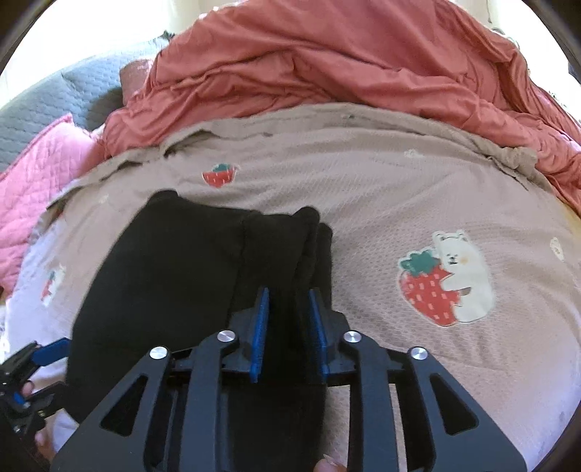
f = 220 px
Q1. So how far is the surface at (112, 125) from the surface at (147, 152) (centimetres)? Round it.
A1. 25 centimetres

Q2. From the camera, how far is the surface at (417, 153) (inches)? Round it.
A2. 11 inches

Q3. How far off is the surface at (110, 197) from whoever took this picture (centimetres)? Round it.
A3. 35 centimetres

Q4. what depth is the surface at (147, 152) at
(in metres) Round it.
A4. 0.42 metres

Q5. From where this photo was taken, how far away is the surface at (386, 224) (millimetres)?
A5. 197 millimetres

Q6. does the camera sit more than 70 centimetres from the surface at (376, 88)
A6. no

